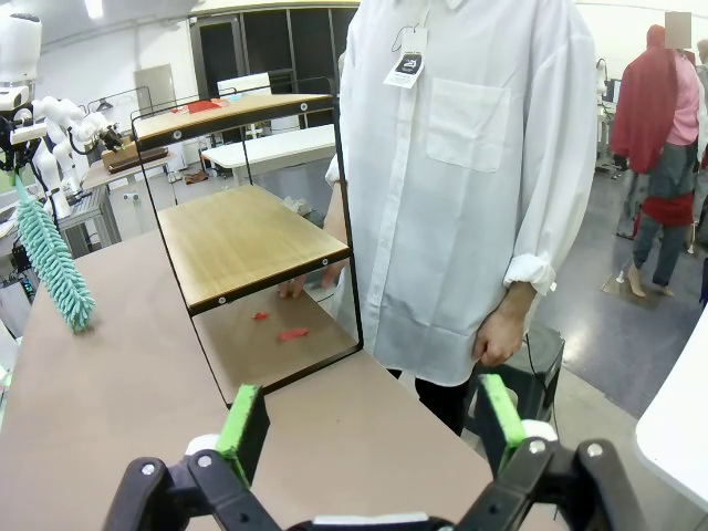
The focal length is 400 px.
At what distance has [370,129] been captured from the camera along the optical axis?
1.825ft

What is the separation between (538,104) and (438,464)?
16.89 inches

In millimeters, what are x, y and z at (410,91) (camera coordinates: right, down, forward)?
(75, -241, 483)

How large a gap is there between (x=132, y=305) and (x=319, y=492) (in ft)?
1.865

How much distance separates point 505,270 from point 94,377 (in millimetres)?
650

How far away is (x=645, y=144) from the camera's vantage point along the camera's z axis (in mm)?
1524

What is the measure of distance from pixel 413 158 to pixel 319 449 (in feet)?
1.261

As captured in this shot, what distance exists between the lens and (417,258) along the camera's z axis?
0.562m

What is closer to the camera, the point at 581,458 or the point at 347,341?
the point at 581,458

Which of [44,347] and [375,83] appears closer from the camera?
[375,83]

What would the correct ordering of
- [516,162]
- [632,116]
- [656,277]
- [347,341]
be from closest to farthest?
[516,162] < [347,341] < [632,116] < [656,277]

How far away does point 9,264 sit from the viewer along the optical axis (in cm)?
185.8

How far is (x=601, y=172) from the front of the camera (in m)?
3.980

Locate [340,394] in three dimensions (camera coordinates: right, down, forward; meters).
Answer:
(-0.018, 0.152, 0.490)

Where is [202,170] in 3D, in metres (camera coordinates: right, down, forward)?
(-2.131, -1.457, 5.217)

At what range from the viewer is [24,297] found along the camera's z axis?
74.37 inches

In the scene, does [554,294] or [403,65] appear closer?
[403,65]

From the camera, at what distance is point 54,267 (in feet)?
2.006

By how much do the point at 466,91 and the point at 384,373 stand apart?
0.378 metres

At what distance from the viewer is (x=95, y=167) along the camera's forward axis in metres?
2.299

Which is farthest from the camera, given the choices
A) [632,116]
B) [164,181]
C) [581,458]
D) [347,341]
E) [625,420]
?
[164,181]

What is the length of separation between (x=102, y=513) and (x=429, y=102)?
644 mm

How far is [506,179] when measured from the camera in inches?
18.32
